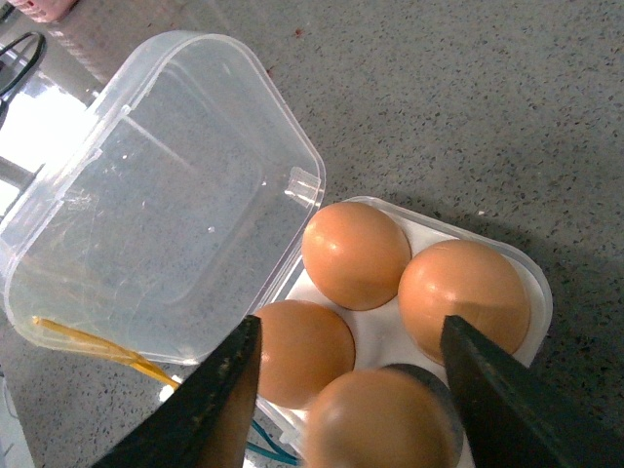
the egg at (379, 419) distance to camera: 85 millimeters
the point at (464, 205) depth from viewpoint: 187 millimeters
distance from camera to the point at (148, 366): 130 millimeters
point-to-point distance the point at (563, 23)–the egg at (379, 419): 230 millimeters
closer one (the point at (205, 41), the point at (370, 115)): The point at (205, 41)
depth reading for the point at (601, 339): 140 millimeters
distance from the point at (205, 41) to the point at (397, 18): 218 millimeters
